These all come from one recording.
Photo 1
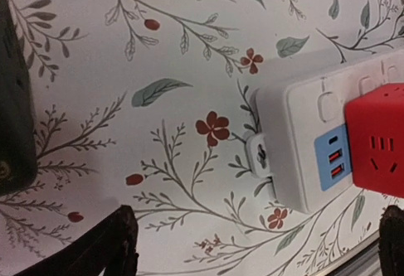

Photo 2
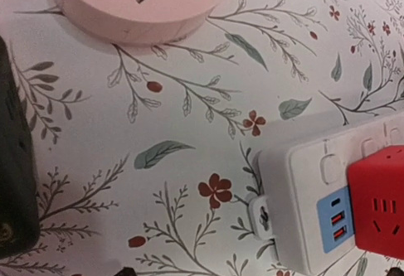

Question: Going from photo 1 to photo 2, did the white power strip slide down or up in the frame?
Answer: down

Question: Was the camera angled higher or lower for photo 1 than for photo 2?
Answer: lower

